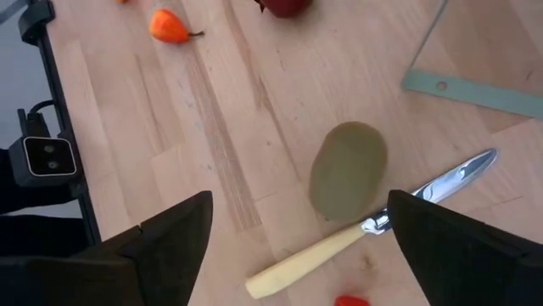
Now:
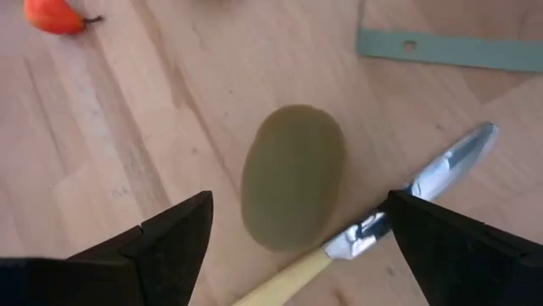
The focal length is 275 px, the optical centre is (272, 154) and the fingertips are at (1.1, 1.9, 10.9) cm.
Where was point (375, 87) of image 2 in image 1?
[413, 113]
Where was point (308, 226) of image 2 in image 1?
[354, 206]
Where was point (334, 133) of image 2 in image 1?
[382, 146]
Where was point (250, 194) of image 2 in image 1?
[317, 182]
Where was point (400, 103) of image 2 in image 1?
[430, 127]
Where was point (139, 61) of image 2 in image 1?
[230, 70]
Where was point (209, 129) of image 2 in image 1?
[282, 129]
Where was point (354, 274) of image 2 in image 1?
[379, 245]
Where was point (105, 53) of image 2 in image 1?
[202, 60]
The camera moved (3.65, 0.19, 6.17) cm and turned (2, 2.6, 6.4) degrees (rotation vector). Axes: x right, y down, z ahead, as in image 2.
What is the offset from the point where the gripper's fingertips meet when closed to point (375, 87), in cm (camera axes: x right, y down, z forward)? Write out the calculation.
Same point in image 1: (413, 113)
Lens distortion: small
With the camera's turn undone = (413, 113) rotated by (-2, -2.6, -6.4) degrees = (392, 109)
Parallax in y = 109 - 87 = 22 px
Pixels from centre = 109 - 154 = -45 px
Depth = (focal length · move down - pixels from centre · move ahead) / parallax = (275 · 0.19 - (-45) · 6.17) / 22 = (52.25 - (-277.65)) / 22 = 329.9 / 22 = 15.0 cm
Right of the camera = (x - centre x) · depth / focal length = (375 - 272) · 15.0 / 275 = 5.6 cm
Down from the camera = (y - centre y) · depth / focal length = (87 - 154) · 15.0 / 275 = -3.7 cm
Offset = (right, down, depth) - fingertips = (5.6, -3.7, 15.0) - (1.1, 1.9, 10.9) = (4.5, -5.6, 4.1) cm
Between the fingers? no
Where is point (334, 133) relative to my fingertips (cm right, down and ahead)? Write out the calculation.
Same point in image 1: (382, 146)
Lens distortion: small
With the camera's turn undone = (382, 146) rotated by (-2, -2.6, -6.4) degrees = (367, 144)
Parallax in x = 367 - 334 = 33 px
Pixels from centre = 367 - 272 = 95 px
Depth = (focal length · move right - pixels from centre · move ahead) / parallax = (275 · 3.65 - 95 · 6.17) / 33 = (1003.75 - 586.15) / 33 = 417.6 / 33 = 12.7 cm
Right of the camera = (x - centre x) · depth / focal length = (334 - 272) · 12.7 / 275 = 2.9 cm
Down from the camera = (y - centre y) · depth / focal length = (133 - 154) · 12.7 / 275 = -1.0 cm
Offset = (right, down, depth) - fingertips = (2.9, -1.0, 12.7) - (1.1, 1.9, 10.9) = (1.8, -2.9, 1.8) cm
Between the fingers? no
